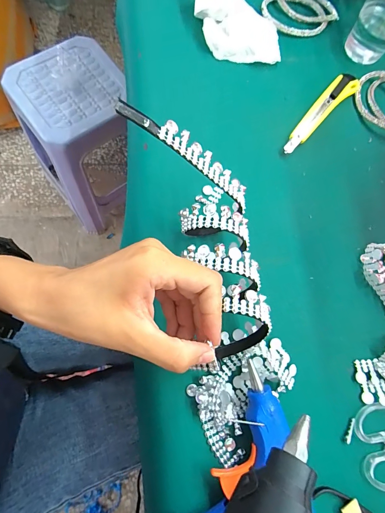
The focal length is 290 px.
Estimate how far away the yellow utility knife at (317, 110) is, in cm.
31.7
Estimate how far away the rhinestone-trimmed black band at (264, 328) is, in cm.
22.0
